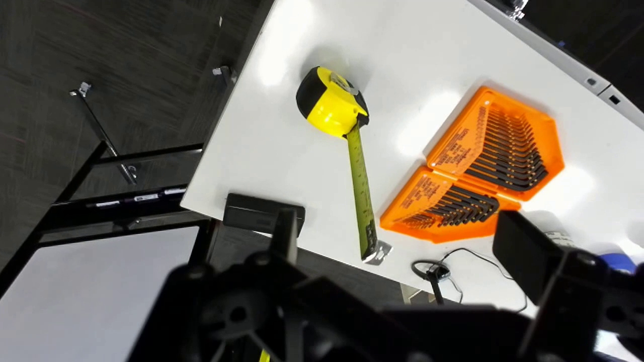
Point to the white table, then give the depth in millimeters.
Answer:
(261, 166), 543 millimeters

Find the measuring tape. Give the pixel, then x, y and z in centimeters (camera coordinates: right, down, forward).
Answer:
(332, 104), at (0.8, -8.3, 39.7)

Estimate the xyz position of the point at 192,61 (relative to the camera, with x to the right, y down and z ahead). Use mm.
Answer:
(-549, -501, 1536)

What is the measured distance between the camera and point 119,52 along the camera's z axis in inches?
59.81

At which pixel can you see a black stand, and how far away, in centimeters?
[438, 273], 70.2 centimeters

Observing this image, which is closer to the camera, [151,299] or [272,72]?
[272,72]

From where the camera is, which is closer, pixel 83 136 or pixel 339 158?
pixel 339 158

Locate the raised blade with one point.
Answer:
[363, 191]

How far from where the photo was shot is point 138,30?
1.46 meters

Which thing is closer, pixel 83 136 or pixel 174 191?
pixel 174 191

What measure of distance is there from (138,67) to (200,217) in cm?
82.2

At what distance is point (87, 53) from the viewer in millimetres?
1524

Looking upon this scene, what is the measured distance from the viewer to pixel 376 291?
8.325 ft

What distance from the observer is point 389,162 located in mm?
545

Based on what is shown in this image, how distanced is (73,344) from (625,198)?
1192mm

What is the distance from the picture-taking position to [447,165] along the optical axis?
533mm

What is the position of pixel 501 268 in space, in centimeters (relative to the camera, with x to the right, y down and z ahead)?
(34.4, 17.0, 72.0)

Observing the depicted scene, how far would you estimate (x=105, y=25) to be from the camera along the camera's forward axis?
4.761 feet

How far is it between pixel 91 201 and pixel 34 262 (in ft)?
0.82

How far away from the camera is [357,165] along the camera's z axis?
1.170 feet

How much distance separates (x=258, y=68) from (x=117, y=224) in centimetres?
99.7

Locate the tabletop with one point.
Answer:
[417, 55]

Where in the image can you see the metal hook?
(379, 253)
